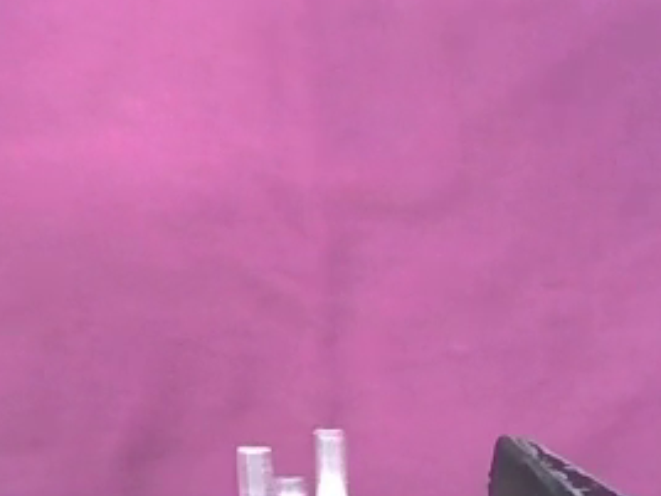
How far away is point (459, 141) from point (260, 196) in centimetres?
6.3

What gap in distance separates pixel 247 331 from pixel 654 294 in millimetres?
128

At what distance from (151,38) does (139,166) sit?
0.035 m

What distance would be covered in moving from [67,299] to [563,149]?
153 mm

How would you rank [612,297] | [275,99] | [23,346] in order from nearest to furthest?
1. [23,346]
2. [275,99]
3. [612,297]

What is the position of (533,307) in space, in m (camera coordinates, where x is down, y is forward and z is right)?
(0.018, 0.285, 0.059)

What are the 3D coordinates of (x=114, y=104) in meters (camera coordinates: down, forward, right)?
(-0.038, 0.254, -0.057)

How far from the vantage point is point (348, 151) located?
0.896 feet

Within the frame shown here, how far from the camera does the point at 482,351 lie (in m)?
0.278

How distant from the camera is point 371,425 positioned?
264mm

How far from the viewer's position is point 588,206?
0.969 feet

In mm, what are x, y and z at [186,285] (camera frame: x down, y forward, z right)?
(10, 253, -38)

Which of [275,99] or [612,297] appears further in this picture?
[612,297]

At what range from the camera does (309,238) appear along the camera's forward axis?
0.872 ft

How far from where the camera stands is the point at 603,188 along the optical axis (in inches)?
11.73

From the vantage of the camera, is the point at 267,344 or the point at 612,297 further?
the point at 612,297

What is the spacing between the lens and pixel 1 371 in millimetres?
236

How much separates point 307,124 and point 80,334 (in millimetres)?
85

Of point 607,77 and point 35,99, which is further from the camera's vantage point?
point 607,77

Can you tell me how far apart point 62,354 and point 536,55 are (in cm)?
16.5

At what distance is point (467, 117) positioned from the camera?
0.287 m

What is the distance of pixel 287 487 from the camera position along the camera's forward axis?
254 millimetres

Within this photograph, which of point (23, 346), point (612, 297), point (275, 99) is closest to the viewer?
point (23, 346)
